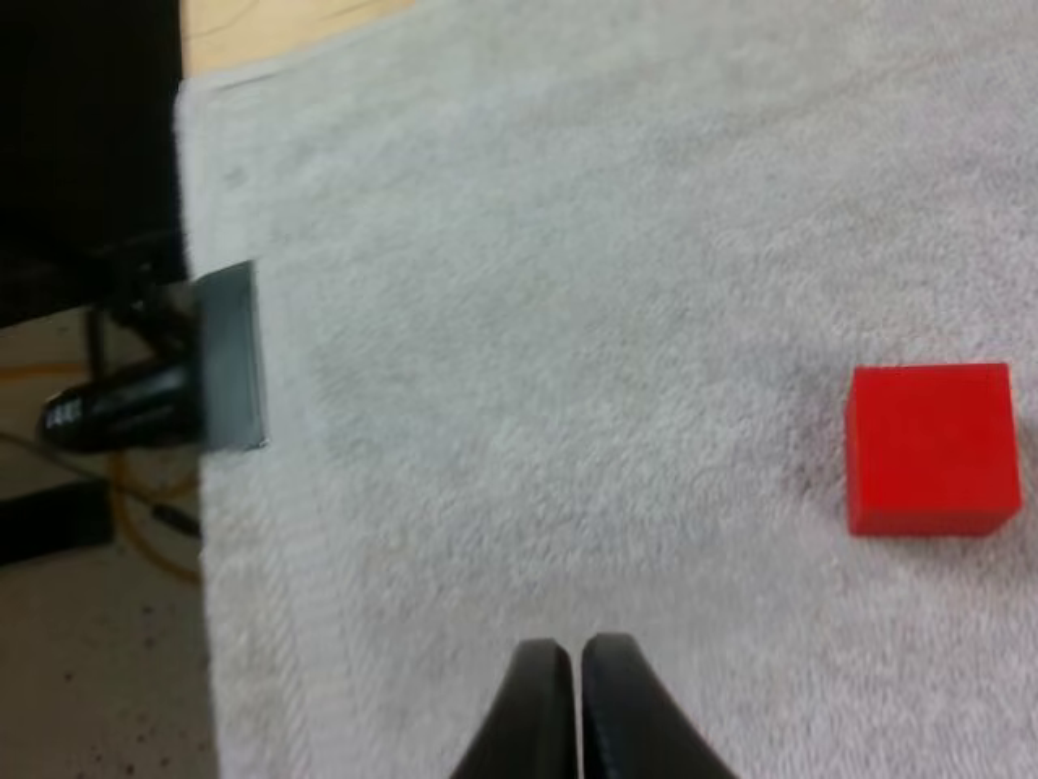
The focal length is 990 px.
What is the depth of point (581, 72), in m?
0.34
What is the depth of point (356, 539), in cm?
31.6
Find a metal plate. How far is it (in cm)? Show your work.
Location: (232, 359)
Edges: (200, 359), (258, 355)
Apparent span = √((258 - 200)² + (359 - 355)²) = 58 px
True span ≈ 2.1 cm
Depth = focal length · true span / apparent span = 990 · 2.1 / 58 = 35.8 cm
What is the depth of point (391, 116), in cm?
35.9
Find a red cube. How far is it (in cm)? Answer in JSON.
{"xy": [928, 450], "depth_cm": 24.8}
